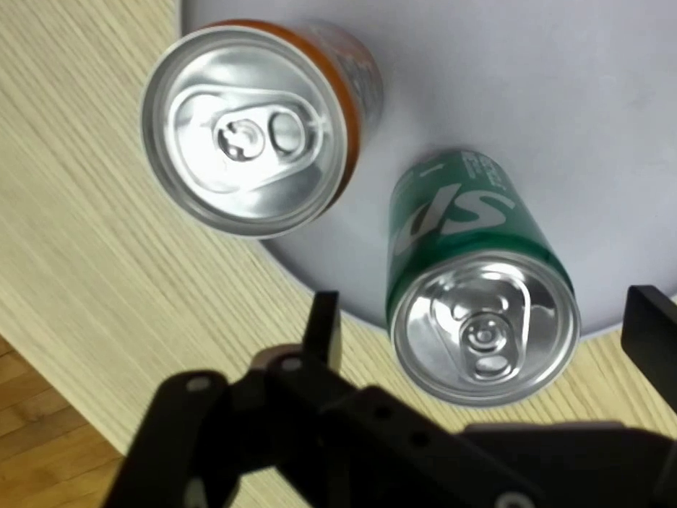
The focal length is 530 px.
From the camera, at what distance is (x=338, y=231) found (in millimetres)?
249

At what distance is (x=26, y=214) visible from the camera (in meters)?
0.273

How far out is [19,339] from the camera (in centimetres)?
30.3

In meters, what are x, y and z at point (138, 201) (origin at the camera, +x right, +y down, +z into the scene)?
(-0.096, -0.026, 0.263)

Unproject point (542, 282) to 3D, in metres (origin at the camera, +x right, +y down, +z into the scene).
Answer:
(0.055, 0.008, 0.138)

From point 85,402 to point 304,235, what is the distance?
0.172 meters

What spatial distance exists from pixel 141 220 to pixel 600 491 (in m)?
0.239

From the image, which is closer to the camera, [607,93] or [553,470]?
[553,470]

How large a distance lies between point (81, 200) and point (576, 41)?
23.7 cm

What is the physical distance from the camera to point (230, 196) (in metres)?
0.143

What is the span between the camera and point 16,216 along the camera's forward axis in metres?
0.274

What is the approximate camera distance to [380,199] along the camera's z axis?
0.243 m

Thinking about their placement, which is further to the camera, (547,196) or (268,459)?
(547,196)

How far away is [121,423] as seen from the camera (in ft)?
1.048

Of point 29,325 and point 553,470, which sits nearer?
point 553,470

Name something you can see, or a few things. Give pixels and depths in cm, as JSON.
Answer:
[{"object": "green can", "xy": [480, 273], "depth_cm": 13.9}]

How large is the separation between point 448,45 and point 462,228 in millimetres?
104

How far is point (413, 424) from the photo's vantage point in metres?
0.085
